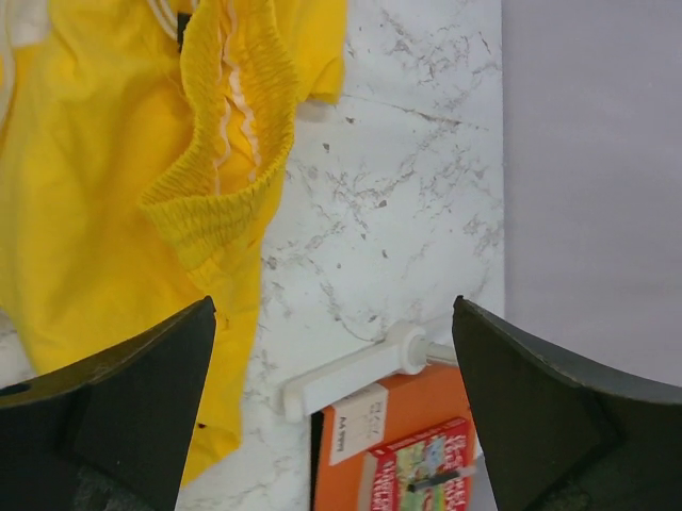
Weighing the point at (x=538, y=365) against the point at (x=364, y=423) for camera distance, the nearer is the point at (x=538, y=365).
Measured from the camera, the point at (x=474, y=88) sits behind the point at (x=126, y=33) by 0.364 m.
In camera coordinates, the point at (x=58, y=105) has a depth of 0.203 m.
Of the point at (x=72, y=167) and the point at (x=429, y=242), the one in front from the camera's view is the point at (x=72, y=167).
Between the point at (x=58, y=105) and the point at (x=429, y=242), the distance is 0.427 m.
Straight-line distance, the point at (x=364, y=423) to the point at (x=72, y=167): 0.353 m.
